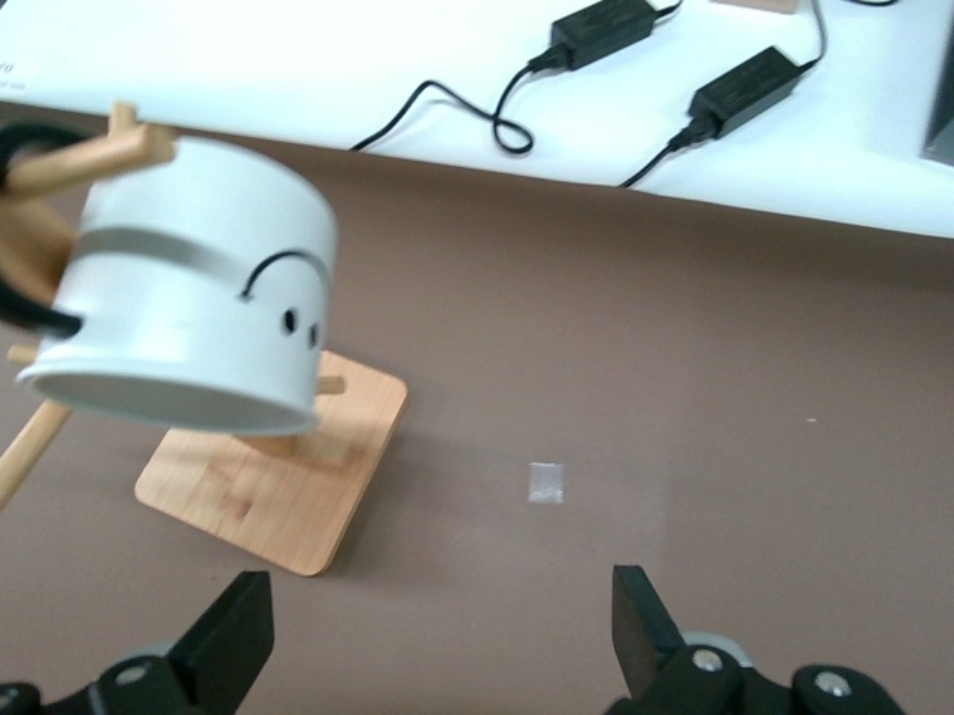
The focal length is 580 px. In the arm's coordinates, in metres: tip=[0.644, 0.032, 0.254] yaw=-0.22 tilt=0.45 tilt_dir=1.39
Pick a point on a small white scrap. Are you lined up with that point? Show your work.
Small white scrap: pixel (544, 475)
Where the gripper would land: (478, 583)
Offset right in the image ≈ 0.052 m
Offset up in the image ≈ 0.077 m
Image right, in the arm's axes = (cos(yaw), sin(yaw)) = (cos(-0.22), sin(-0.22)) = (0.976, -0.218)
Image up, in the arm's axes = (-sin(yaw), cos(yaw)) = (0.218, 0.976)
Move = offset right × image right + offset up × image up = 0.052 × (0.976, -0.218) + 0.077 × (0.218, 0.976) = (0.068, 0.064) m
Goal = tip + move = (0.644, 0.032) + (0.068, 0.064) = (0.712, 0.096) m
Length of the move = √(0.068² + 0.064²) = 0.093 m
Lined up (within 0.02 m)? 0.093 ≥ 0.02, so no
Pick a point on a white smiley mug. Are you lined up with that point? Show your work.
White smiley mug: pixel (190, 304)
Where the gripper would land: (478, 583)
Offset right in the image ≈ -0.076 m
Offset up in the image ≈ 0.079 m
Image right, in the arm's axes = (cos(yaw), sin(yaw)) = (cos(-0.22), sin(-0.22)) = (0.976, -0.218)
Image up, in the arm's axes = (-sin(yaw), cos(yaw)) = (0.218, 0.976)
Move = offset right × image right + offset up × image up = -0.076 × (0.976, -0.218) + 0.079 × (0.218, 0.976) = (-0.057, 0.094) m
Goal = tip + move = (0.644, 0.032) + (-0.057, 0.094) = (0.587, 0.126) m
Length of the move = √((-0.057)² + 0.094²) = 0.110 m
Lined up (within 0.02 m)? 0.110 ≥ 0.02, so no
